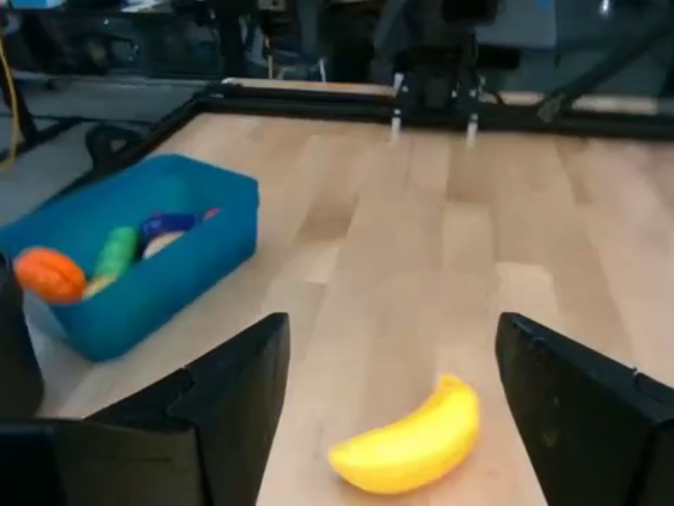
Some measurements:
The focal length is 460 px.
Seen from the camera, of the banana near column 410, row 439 and the point at column 450, row 248 the further one is the point at column 450, row 248.
The depth of the point at column 517, row 477 is 24.9 centimetres.
In camera coordinates, the point at column 280, row 128 has a depth of 66.1 centimetres.
The point at column 298, row 347 sits 33.1 centimetres from the camera.
Seen from the camera, the point at column 107, row 363 lies at a depth of 32.4 centimetres.
Checking the point at column 73, row 117 against the point at column 673, row 311, the one with less depth is the point at column 673, row 311.
The point at column 450, row 248 lies at a distance from the banana near column 410, row 439 of about 22.3 centimetres.
